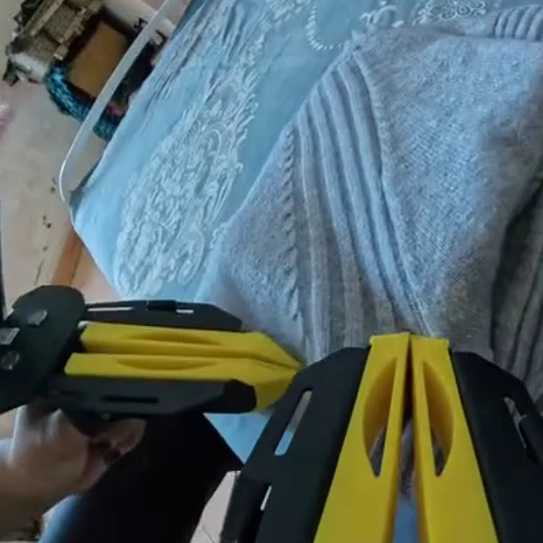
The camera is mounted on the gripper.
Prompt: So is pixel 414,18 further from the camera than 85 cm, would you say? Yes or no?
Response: no

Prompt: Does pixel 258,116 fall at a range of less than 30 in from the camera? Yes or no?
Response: yes

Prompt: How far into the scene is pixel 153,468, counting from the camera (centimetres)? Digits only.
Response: 49.1

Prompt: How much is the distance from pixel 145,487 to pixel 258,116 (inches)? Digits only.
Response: 22.5

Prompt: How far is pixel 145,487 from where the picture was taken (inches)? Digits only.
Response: 18.9

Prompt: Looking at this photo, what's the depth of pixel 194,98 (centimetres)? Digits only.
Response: 87.9

